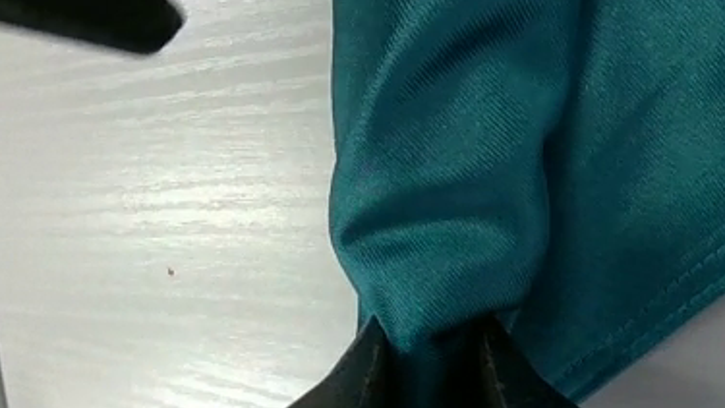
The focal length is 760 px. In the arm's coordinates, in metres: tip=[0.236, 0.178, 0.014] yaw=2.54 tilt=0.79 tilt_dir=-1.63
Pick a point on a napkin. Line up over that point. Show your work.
Napkin: at (466, 64)
Going straight down, the gripper lands at: (455, 330)
Gap right in the picture ≈ 0.013 m
Gap up in the picture ≈ 0.054 m
Picture right, in the arm's axes = (cos(yaw), sin(yaw)) = (cos(2.54), sin(2.54)) = (-0.824, 0.566)
Picture up, in the arm's axes = (-sin(yaw), cos(yaw)) = (-0.566, -0.824)
Move = gap right × picture right + gap up × picture up = 0.013 × (-0.824, 0.566) + 0.054 × (-0.566, -0.824) = (-0.041, -0.037) m
New position = tip + move = (0.236, 0.178) + (-0.041, -0.037) = (0.195, 0.141) m
Distance to move = √((-0.041)² + (-0.037)²) = 0.055 m
Already lined up (within 0.02 m)? 0.055 ≥ 0.02, so no
